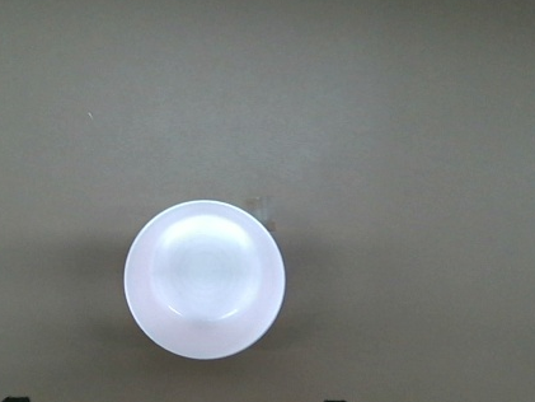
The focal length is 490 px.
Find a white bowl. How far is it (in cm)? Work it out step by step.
Pixel: (203, 271)
Edge pixels: (125, 279), (284, 279)
Size in pixels = 284 − 125 = 159 px
Real size ≈ 12.1 cm
Distance = focal length × real size / size in pixels = 490 × 12.1 / 159 = 37.3 cm
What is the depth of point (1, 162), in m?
0.405
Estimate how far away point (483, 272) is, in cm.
41.5
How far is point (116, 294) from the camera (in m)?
0.414
